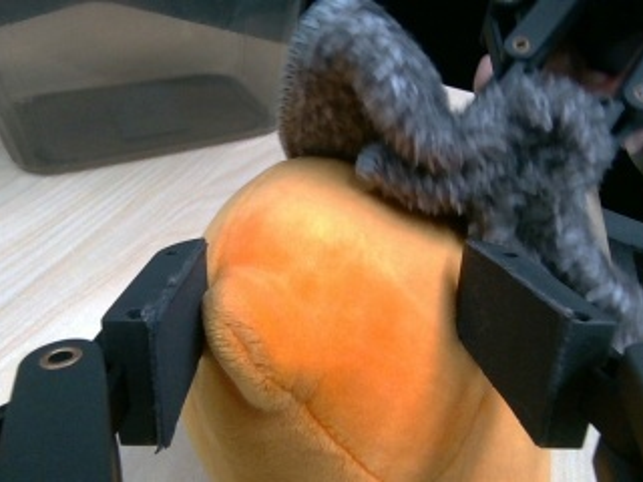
Input: For the surface at (153, 225) and the surface at (222, 424), whose distance to the camera is larger?
Output: The surface at (153, 225)
Input: For the surface at (37, 368) and the orange plush toy near (342, 352), whose distance to the camera is larger?
Output: The orange plush toy near (342, 352)
Input: For the surface at (173, 252) and the surface at (61, 197), whose distance to the camera is larger?
Output: The surface at (61, 197)
